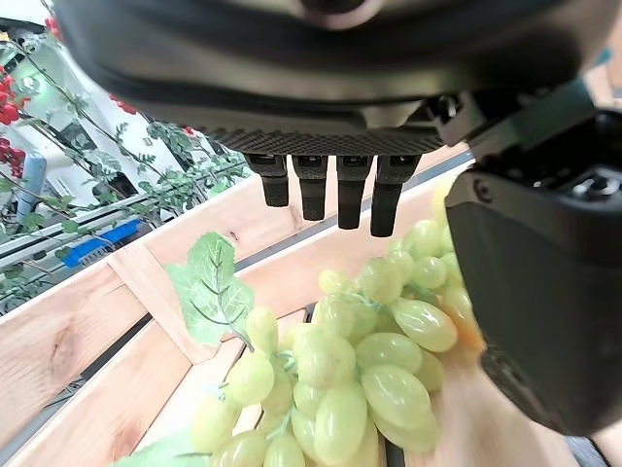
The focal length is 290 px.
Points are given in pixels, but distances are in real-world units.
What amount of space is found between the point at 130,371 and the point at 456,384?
257mm

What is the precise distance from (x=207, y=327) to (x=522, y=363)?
0.624 ft

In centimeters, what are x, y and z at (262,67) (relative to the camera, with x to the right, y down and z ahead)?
(-1.1, -3.0, 5.1)

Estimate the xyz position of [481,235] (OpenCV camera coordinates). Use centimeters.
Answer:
(3.7, -0.2, 7.0)

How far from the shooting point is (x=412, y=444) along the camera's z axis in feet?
0.407

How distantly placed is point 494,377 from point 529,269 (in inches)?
1.71

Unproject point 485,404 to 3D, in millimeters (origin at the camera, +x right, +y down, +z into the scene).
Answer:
(73, 73, 134)

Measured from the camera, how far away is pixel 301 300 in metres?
0.301

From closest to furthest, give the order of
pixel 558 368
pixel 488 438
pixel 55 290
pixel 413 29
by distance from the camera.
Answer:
1. pixel 413 29
2. pixel 558 368
3. pixel 488 438
4. pixel 55 290

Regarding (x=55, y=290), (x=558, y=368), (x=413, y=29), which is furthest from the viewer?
(x=55, y=290)

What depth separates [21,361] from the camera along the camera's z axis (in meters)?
0.198

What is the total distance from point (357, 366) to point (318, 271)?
0.155 metres

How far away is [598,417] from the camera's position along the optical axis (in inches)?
2.64

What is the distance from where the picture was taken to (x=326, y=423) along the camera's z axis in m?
0.126

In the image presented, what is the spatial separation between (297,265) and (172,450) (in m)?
0.168

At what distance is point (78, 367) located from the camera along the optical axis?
22.4cm

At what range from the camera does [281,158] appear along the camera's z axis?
12.2 cm

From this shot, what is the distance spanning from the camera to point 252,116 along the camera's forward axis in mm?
61

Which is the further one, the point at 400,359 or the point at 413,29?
the point at 400,359

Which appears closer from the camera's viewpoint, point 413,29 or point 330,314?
point 413,29

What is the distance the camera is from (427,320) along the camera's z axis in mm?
152

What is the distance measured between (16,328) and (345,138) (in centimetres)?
27.3
